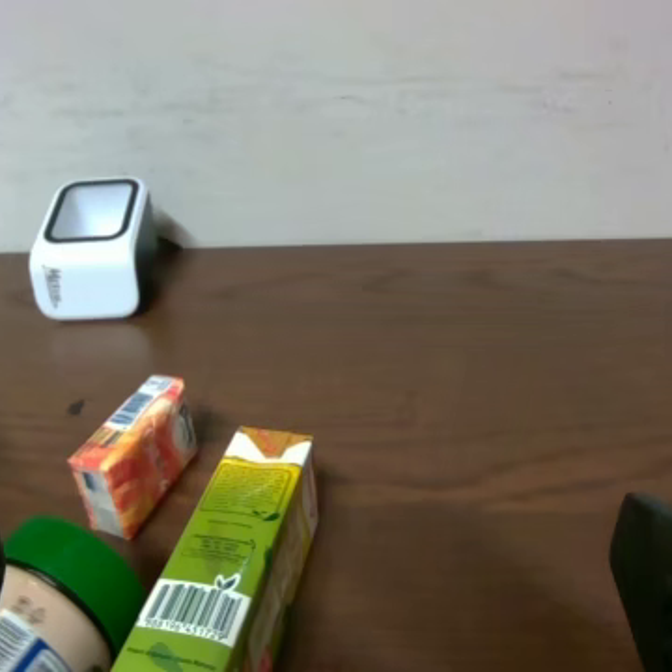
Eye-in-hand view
[request] How far is the green packet at pixel (221,598) from the end effector fingertips?
[reply] approximately 5.1 inches
